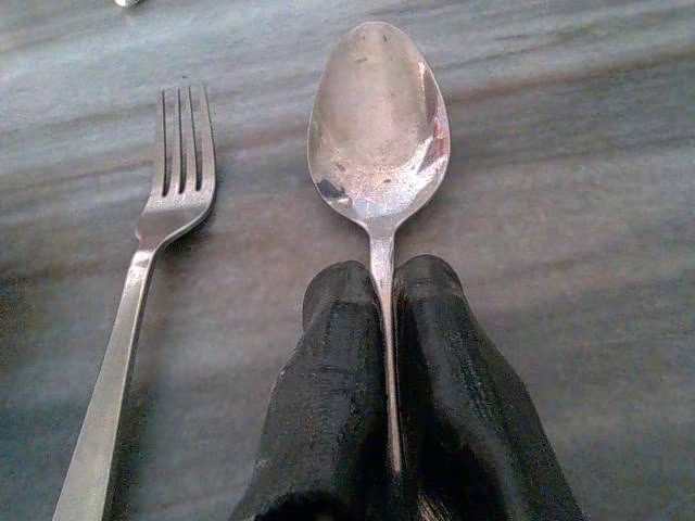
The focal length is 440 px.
**Does pixel 402,447 sit beyond the 4 cm mark from the camera? Answer yes or no.**
Yes.

**Does pixel 405,290 sit beyond the 20 cm mark from the camera? Answer yes or no.**
No.

**Does pixel 389,350 sit beyond the 20 cm mark from the camera? Answer yes or no.**
No.

**Does pixel 212,365 sit beyond the 6 cm mark from the camera? Answer yes or no.**
Yes.

**Does pixel 635,341 sit beyond the 20 cm mark from the camera? Answer yes or no.**
No.

**Does pixel 420,457 sit beyond the 10 cm mark from the camera? Answer yes or no.**
No.

**What distance separates pixel 367,237 from the camera? [centimetres] Leave out the unit.**
12.0

**Kindly provide the distance between pixel 402,447 and pixel 405,290. [centimetres] Leave out the unit.**
3.2

